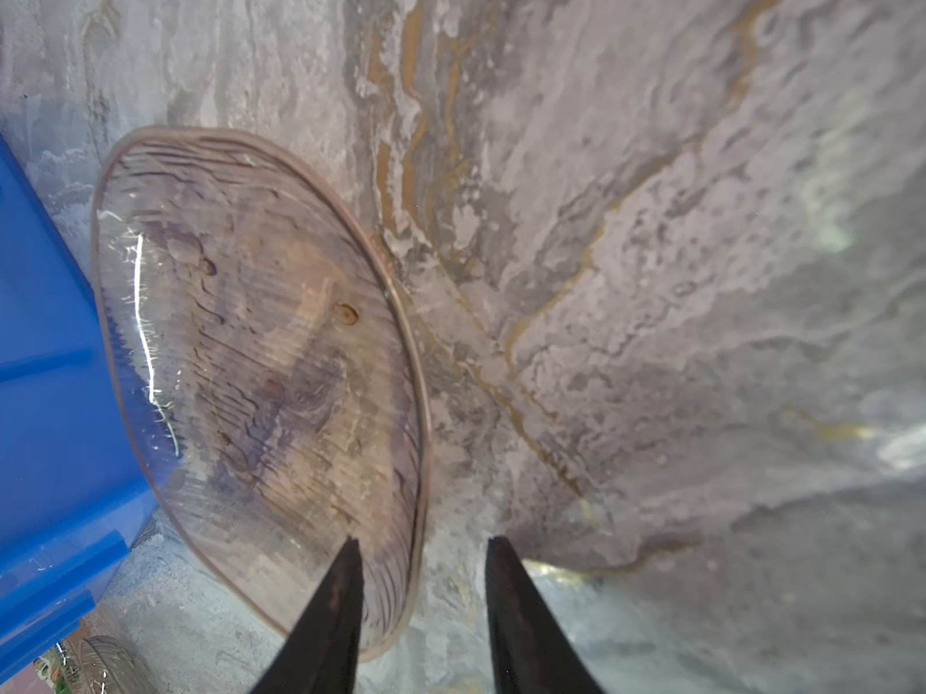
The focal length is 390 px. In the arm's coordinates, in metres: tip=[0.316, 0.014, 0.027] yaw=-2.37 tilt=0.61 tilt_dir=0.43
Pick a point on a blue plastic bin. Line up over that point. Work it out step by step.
Blue plastic bin: at (8, 499)
Going straight down, the gripper lands at: (448, 521)
Gap right in the image ≈ -0.140 m
Gap up in the image ≈ -0.013 m (measured parallel to the ground, though from here the point appears above the landing spot)
Image right, in the arm's axes = (cos(yaw), sin(yaw)) = (cos(-2.37), sin(-2.37)) = (-0.717, -0.697)
Image up, in the arm's axes = (-sin(yaw), cos(yaw)) = (0.697, -0.717)
Move = gap right × image right + gap up × image up = -0.140 × (-0.717, -0.697) + (-0.013) × (0.697, -0.717) = (0.091, 0.107) m
New position = tip + move = (0.316, 0.014) + (0.091, 0.107) = (0.407, 0.121) m
Length of the move = √(0.091² + 0.107²) = 0.140 m
Lined up before the move (within 0.02 m)? 0.140 ≥ 0.02, so no
